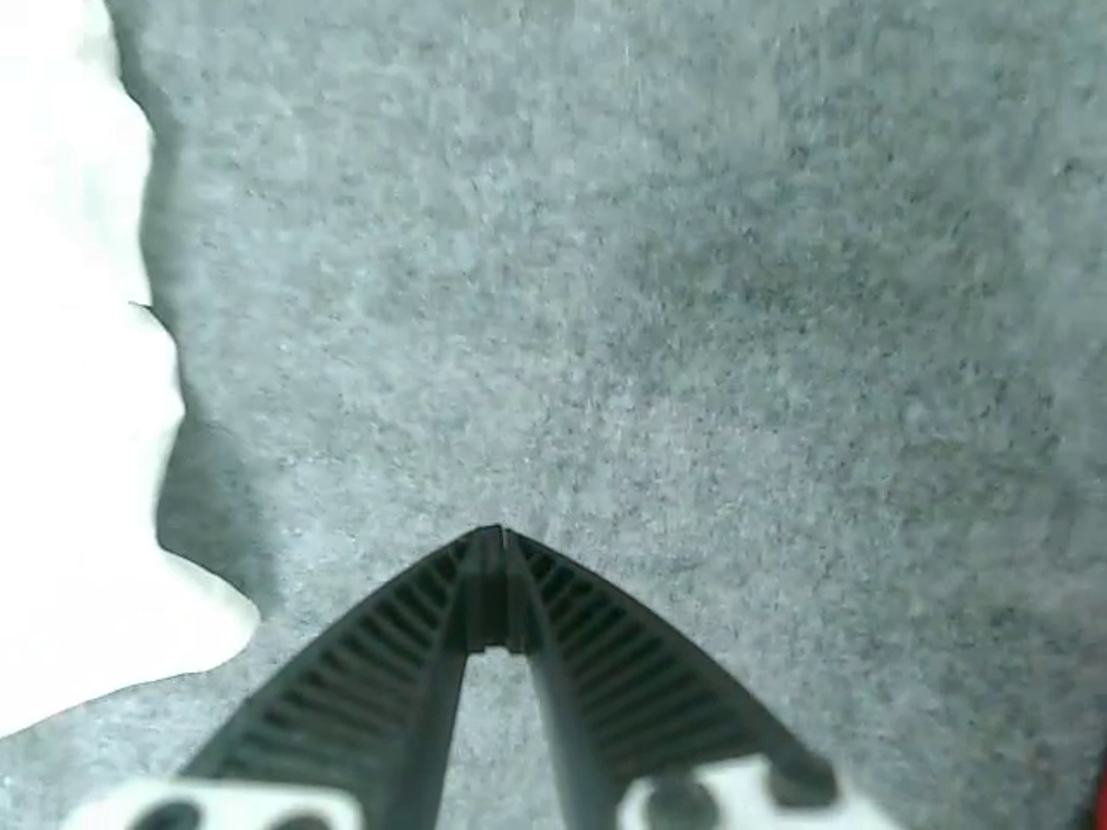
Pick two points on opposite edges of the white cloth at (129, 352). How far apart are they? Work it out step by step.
Real span ~ 16.4 cm
Opposite edges: (129, 95), (129, 685)
Span in the image = 685 - 95 = 590 px
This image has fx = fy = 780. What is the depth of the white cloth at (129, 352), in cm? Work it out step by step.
Distance from the camera = focal length * real span / span in the image = 780 * 16.4 / 590 = 21.7 cm
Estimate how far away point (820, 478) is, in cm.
22.1
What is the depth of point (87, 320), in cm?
20.8
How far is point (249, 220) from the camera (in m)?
0.218
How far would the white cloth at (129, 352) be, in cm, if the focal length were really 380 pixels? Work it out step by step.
Distance from the camera = focal length * real span / span in the image = 380 * 16.4 / 590 = 10.6 cm
